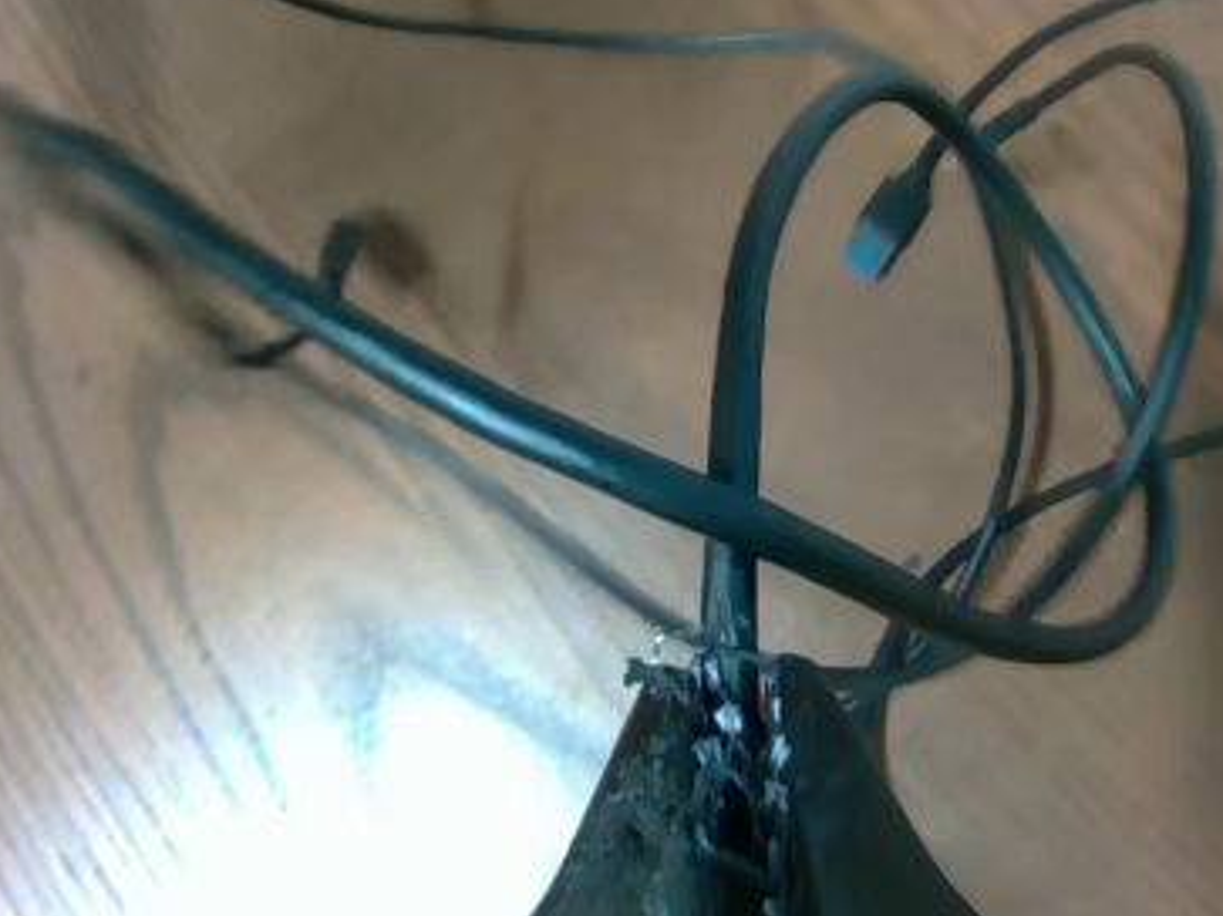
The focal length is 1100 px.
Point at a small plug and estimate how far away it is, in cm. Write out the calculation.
Position in the image: (894, 213)
Endpoints: (862, 277), (918, 165)
Size in the image = √((918 − 862)² + (277 − 165)²) = 125 px
True size ≈ 3.8 cm
Depth = focal length × true size ÷ size in the image = 1100 × 3.8 ÷ 125 = 33.4 cm
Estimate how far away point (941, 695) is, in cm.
28.4
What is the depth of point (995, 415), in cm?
30.4
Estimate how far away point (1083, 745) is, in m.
0.277
